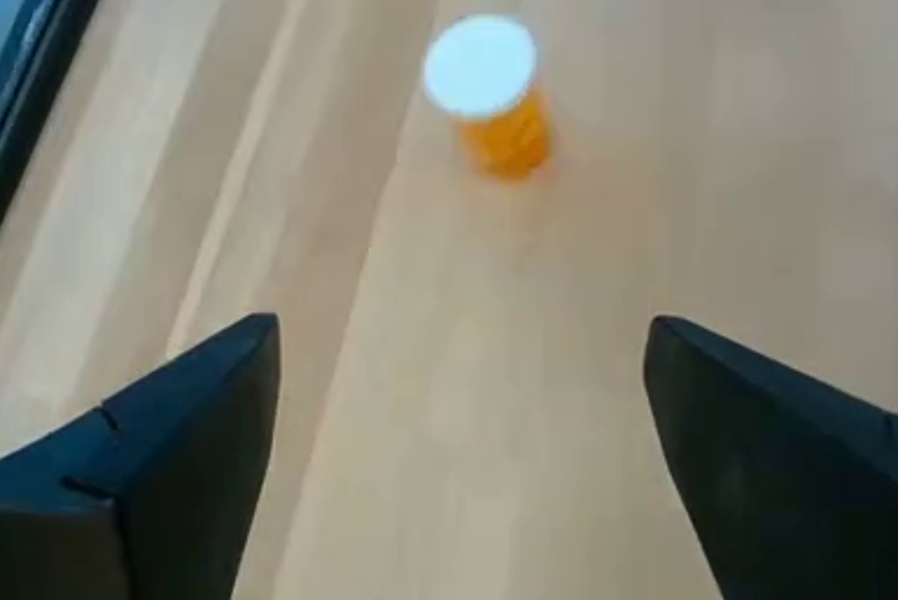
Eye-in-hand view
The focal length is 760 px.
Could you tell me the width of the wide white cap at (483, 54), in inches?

1.8 inches.

